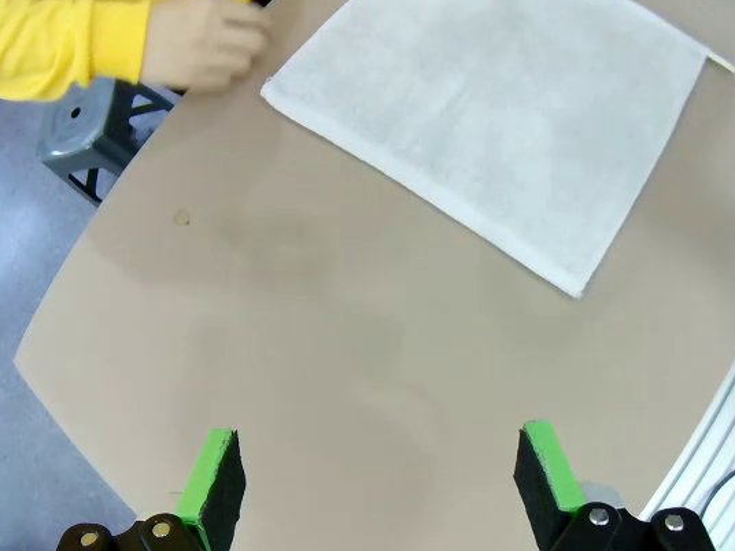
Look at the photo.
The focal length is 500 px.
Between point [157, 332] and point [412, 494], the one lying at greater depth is point [157, 332].
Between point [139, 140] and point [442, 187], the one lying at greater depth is point [139, 140].
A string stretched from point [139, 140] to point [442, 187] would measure 119 cm.
